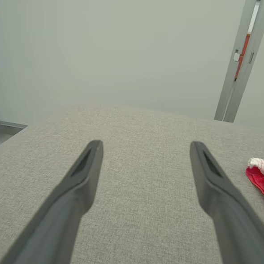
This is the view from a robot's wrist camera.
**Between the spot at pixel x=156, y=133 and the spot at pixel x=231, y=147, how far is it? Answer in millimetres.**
Roughly 139 millimetres

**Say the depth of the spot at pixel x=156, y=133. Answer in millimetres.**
Roughly 420 millimetres

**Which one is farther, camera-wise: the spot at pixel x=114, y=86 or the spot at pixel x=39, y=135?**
The spot at pixel x=114, y=86

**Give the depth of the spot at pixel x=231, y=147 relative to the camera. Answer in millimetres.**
Roughly 391 millimetres

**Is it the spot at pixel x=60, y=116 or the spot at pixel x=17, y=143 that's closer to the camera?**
The spot at pixel x=17, y=143

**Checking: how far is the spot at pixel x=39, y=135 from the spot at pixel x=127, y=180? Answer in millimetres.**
Roughly 205 millimetres

